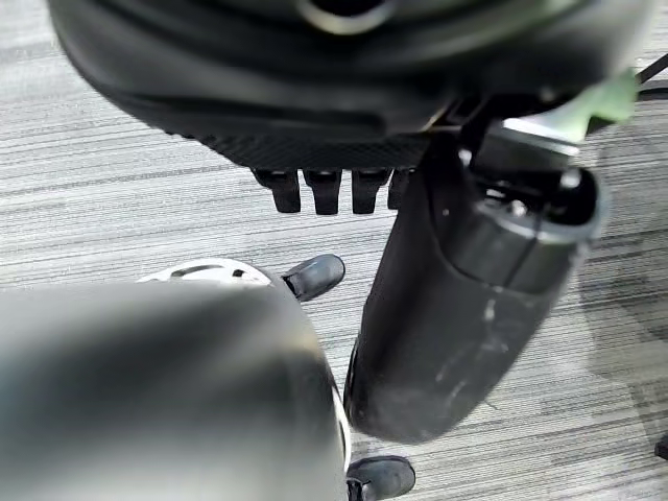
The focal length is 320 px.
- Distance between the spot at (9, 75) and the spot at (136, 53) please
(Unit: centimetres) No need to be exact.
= 90
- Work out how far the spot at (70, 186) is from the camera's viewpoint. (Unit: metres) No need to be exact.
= 0.59
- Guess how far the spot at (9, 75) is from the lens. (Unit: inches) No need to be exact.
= 24
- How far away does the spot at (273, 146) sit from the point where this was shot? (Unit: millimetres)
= 72
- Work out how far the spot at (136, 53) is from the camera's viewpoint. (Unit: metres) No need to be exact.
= 0.05
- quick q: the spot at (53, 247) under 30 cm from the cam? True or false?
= false
